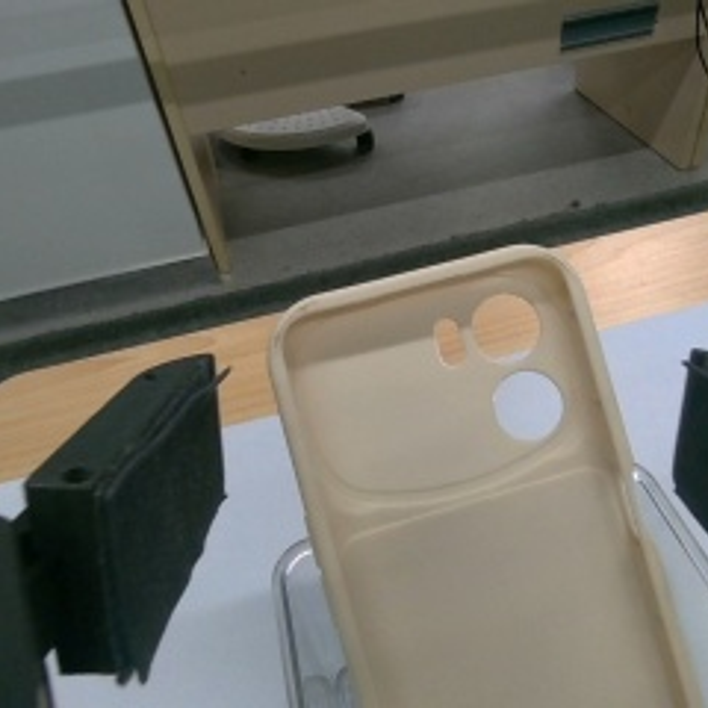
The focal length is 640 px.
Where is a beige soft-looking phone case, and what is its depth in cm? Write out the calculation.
Location: (494, 579)
Endpoints: (317, 551), (630, 465)
Size in pixels = sqrt((630 - 317)**2 + (551 - 465)**2) = 325 px
Actual size ~ 8.0 cm
Depth = focal length * actual size / size in pixels = 640 * 8.0 / 325 = 15.8 cm
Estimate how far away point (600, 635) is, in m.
0.161
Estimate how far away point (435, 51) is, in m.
1.247
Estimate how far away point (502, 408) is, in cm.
28.2
